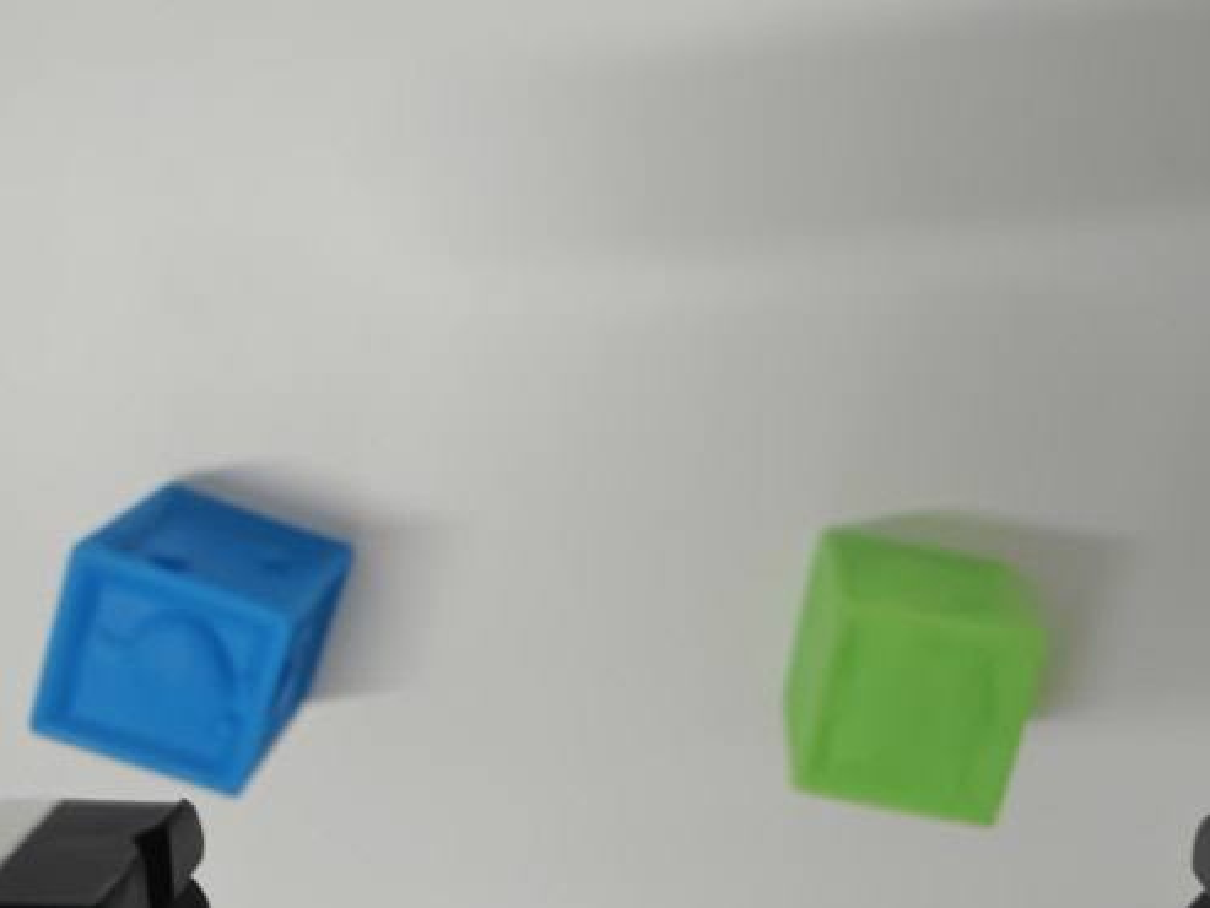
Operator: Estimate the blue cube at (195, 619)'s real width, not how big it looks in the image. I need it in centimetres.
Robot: 7.1cm
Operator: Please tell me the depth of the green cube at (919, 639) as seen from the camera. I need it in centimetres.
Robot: 30.9cm
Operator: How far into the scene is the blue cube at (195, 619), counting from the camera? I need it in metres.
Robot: 0.307m
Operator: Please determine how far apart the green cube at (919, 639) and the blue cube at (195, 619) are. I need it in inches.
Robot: 7.0in
